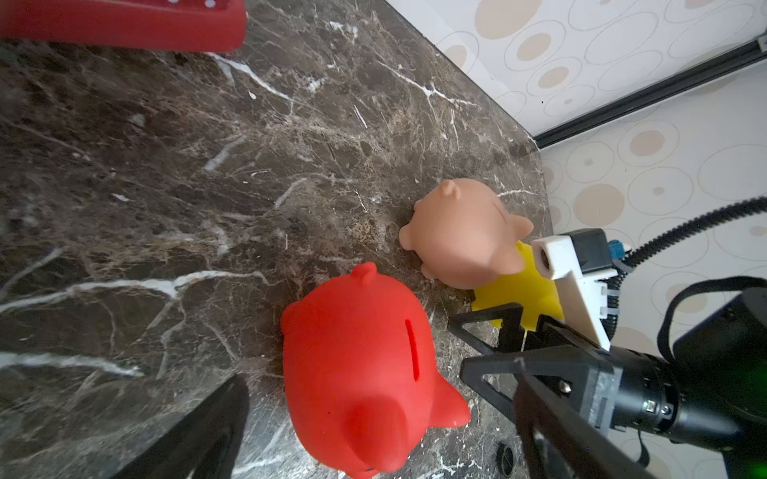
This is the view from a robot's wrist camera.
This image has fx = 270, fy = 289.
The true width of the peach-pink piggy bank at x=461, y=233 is 4.7 inches.
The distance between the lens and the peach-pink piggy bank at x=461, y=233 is 10.5 inches.
